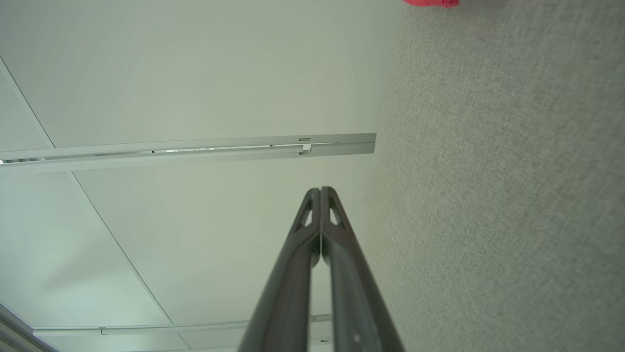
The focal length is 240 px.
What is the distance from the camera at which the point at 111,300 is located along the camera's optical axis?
1063mm

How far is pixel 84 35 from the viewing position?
568 millimetres

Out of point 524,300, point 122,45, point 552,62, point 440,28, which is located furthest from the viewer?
point 122,45

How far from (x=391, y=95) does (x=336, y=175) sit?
1.676ft

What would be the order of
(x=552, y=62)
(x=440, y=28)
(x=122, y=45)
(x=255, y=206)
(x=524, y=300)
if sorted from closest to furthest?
(x=552, y=62) < (x=524, y=300) < (x=440, y=28) < (x=122, y=45) < (x=255, y=206)

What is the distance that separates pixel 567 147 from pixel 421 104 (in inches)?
5.70

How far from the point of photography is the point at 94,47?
1.911 feet

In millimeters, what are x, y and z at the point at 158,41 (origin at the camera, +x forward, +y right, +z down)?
(588, -384, -335)

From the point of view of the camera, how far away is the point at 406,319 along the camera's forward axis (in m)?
0.292

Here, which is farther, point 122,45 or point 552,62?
point 122,45

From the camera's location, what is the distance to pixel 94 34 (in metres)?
0.569

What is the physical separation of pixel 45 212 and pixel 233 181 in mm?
677

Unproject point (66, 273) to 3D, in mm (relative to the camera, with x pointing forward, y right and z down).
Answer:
(951, -1021, 408)

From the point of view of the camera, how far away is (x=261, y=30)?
58.6cm

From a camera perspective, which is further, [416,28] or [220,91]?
[220,91]

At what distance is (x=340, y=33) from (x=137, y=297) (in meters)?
1.332

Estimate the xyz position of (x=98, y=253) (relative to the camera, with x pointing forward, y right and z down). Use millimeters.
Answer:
(902, -826, 300)

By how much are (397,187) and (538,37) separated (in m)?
0.206

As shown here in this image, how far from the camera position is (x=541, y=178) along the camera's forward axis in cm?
12.3

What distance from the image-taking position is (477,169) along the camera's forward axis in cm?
16.7

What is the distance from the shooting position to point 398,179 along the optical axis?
30.6 cm

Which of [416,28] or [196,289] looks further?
[196,289]

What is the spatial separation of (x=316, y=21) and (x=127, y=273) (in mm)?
1167
